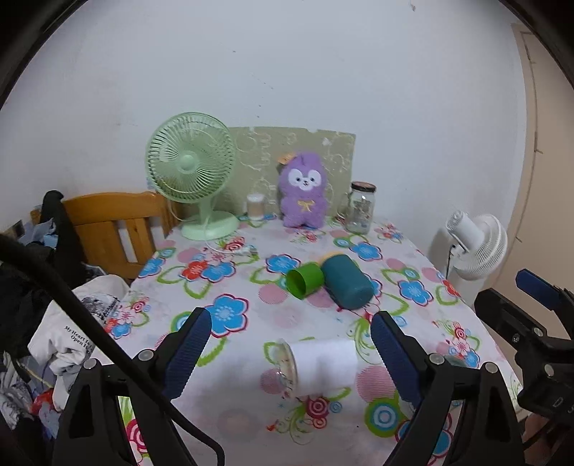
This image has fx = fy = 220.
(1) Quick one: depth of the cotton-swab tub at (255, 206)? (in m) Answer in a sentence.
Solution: From where the picture was taken, the cotton-swab tub at (255, 206) is about 0.662 m away.
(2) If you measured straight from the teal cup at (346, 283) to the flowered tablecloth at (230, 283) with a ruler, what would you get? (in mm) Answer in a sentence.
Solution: The Euclidean distance from the teal cup at (346, 283) to the flowered tablecloth at (230, 283) measures 218 mm.
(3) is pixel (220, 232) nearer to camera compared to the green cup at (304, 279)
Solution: No
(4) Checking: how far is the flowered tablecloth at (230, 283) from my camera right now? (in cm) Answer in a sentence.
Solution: The flowered tablecloth at (230, 283) has a depth from the camera of 41.3 cm.
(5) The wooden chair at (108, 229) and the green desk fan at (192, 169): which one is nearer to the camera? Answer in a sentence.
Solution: The wooden chair at (108, 229) and the green desk fan at (192, 169) differ in depth, and the closer of them is the green desk fan.
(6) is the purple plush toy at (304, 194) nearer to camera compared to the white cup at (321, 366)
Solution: No
